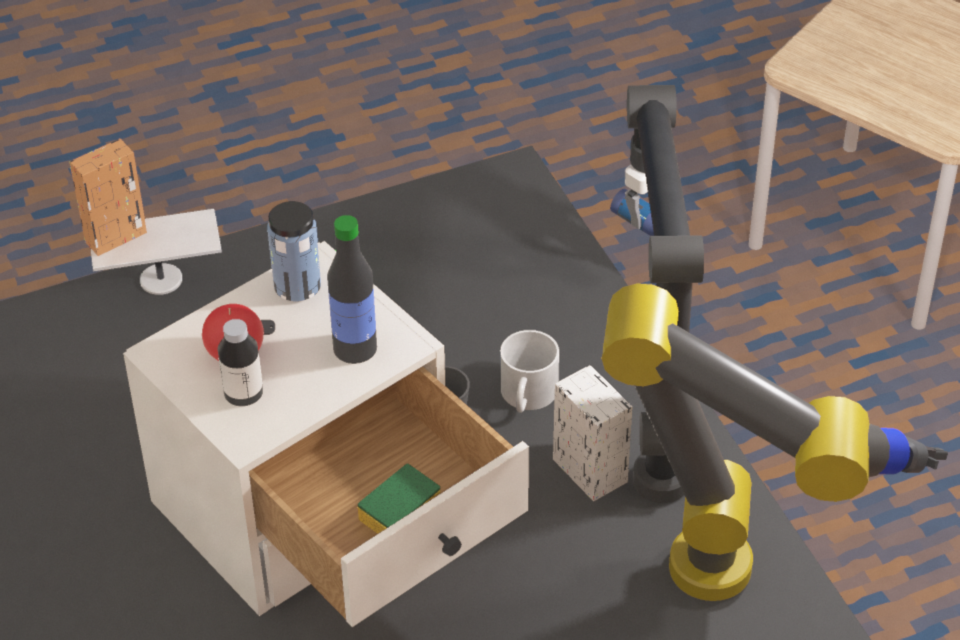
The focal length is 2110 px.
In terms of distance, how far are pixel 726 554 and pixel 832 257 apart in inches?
59.93

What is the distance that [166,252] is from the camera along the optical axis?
10.888 feet

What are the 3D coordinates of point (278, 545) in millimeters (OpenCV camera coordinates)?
(-268, 300, 2807)

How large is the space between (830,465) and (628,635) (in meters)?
0.49

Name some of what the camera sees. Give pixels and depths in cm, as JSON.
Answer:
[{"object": "jar", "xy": [294, 251], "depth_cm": 285.5}, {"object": "bottle", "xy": [351, 297], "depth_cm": 275.7}]

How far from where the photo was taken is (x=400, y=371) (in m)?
2.84

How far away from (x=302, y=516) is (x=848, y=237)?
186.4cm

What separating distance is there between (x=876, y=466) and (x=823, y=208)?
6.121 ft

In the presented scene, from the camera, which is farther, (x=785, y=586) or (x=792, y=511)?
(x=792, y=511)

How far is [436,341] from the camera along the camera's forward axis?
9.431 feet

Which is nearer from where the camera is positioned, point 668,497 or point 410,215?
point 668,497

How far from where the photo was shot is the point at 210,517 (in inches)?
114.38

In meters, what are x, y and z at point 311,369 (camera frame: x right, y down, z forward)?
(-0.227, 0.067, 2.841)

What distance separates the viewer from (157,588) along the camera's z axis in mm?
2978

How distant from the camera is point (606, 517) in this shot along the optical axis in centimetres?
306.0

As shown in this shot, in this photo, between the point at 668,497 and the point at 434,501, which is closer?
the point at 434,501

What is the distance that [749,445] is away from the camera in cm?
396.9

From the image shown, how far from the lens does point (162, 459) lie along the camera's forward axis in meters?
2.95
